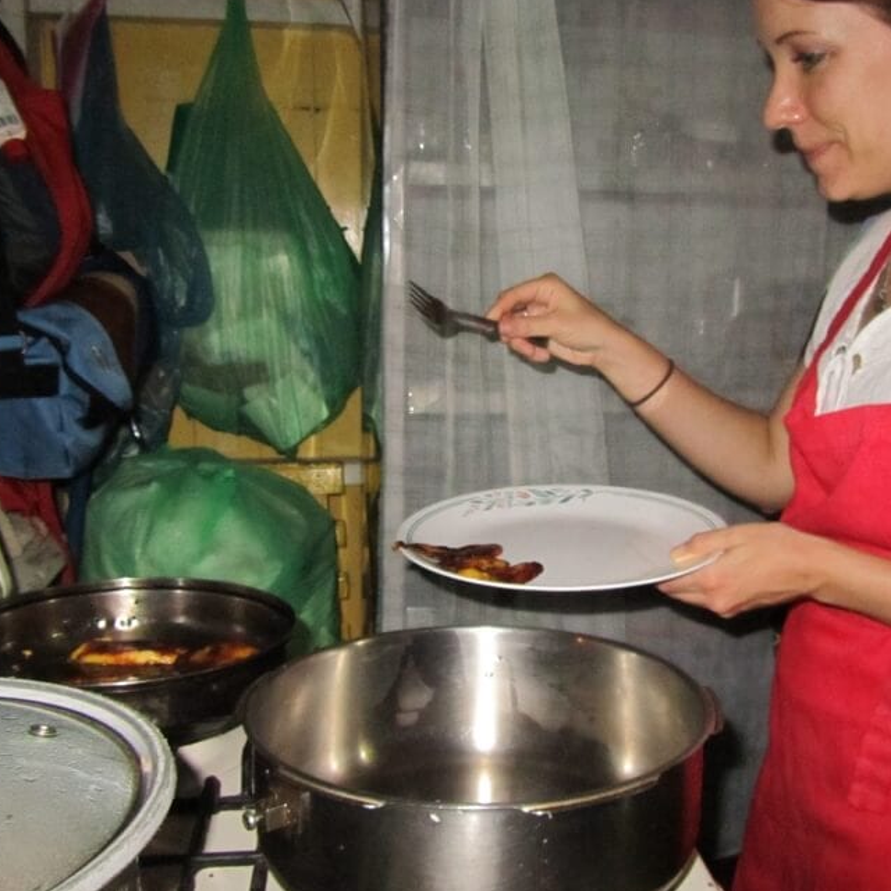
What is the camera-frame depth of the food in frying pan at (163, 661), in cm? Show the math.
Edges: (69, 657), (254, 657)
Actual size across the line of sight: about 21.2 cm
Size in pixels = 254 - 69 = 185 px
Focal length: about 1040 px
Depth = focal length * actual size / size in pixels = 1040 * 21.2 / 185 = 119.2 cm
